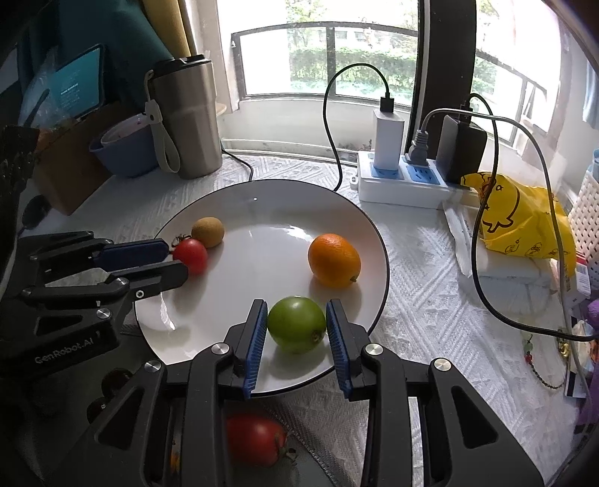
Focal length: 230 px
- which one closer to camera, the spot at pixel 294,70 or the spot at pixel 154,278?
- the spot at pixel 154,278
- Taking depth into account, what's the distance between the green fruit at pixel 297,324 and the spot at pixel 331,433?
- 6.8 cm
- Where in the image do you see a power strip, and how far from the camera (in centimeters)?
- 400,180, 20.4 cm
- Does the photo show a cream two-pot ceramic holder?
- nope
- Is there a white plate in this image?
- yep
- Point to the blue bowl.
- 125,150
